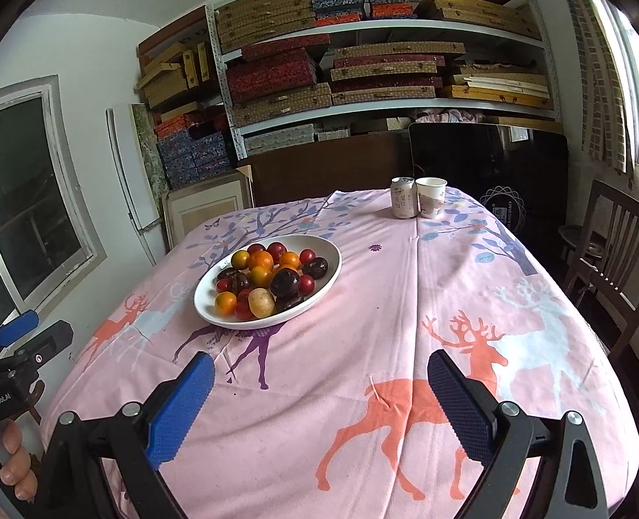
From the lens, the surface at 293,94 is about 118.9cm away.
The surface at 272,103 appears at a camera distance of 122.3cm.
Relative to the camera, the surface at 219,65 sits at a depth of 113.9cm.
From the surface at 340,160 to the surface at 355,63 it is 54.8cm.
As the crow flies, the surface at 293,94 to the surface at 240,465 is 145.3cm.
